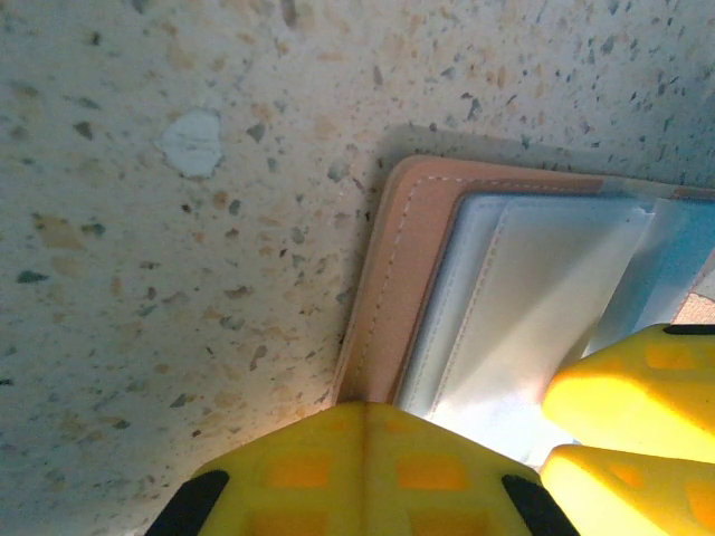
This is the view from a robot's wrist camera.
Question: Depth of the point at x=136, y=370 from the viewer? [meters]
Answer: 0.063

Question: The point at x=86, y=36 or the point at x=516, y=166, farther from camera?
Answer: point at x=516, y=166

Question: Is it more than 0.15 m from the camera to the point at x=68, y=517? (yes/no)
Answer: no

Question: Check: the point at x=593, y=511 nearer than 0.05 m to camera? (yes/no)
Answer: no

